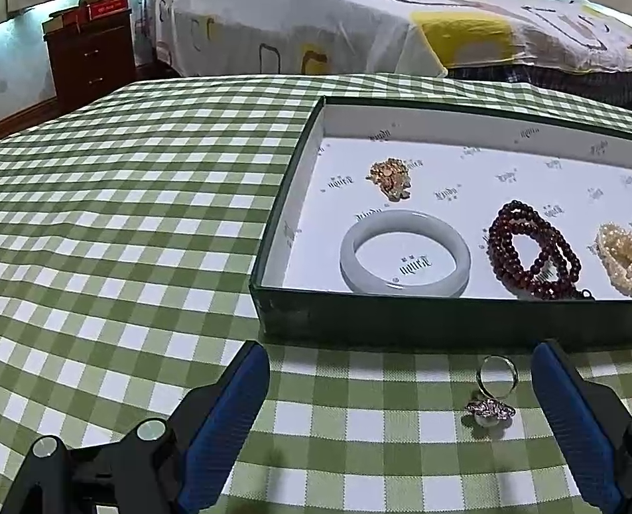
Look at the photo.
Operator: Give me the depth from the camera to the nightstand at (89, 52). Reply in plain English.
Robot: 157.6 cm.
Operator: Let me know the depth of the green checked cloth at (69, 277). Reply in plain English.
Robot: 21.9 cm, roughly.
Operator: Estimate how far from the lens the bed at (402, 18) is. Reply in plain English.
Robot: Roughly 48.1 cm from the viewpoint.
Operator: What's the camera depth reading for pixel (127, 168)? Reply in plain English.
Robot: Roughly 30.9 cm.
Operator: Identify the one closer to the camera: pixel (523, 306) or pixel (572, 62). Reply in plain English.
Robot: Pretty sure it's pixel (523, 306).
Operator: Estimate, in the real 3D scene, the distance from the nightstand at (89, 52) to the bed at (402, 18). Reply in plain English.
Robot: Roughly 177.5 cm in a straight line.
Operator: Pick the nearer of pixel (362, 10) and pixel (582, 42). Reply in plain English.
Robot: Pixel (362, 10) is nearer the lens.
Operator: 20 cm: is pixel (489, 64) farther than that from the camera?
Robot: yes
